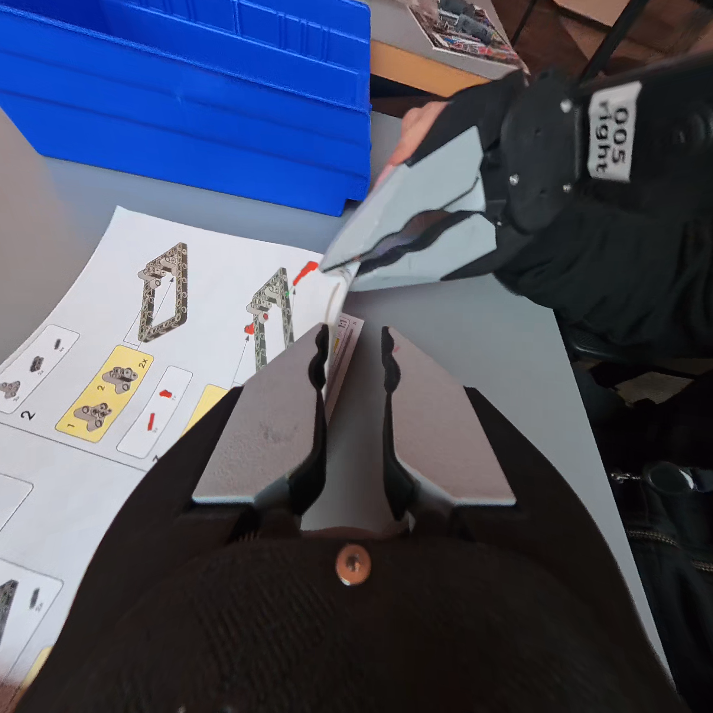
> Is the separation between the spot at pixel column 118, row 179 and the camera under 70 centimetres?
yes
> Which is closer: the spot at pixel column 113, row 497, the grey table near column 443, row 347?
the spot at pixel column 113, row 497
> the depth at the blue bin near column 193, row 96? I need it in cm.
roughly 20.9 centimetres
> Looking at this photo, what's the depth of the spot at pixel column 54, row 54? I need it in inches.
roughly 7.5 inches
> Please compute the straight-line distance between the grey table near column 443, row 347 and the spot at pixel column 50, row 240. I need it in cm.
roughly 31.7 centimetres
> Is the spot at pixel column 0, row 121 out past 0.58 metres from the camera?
no
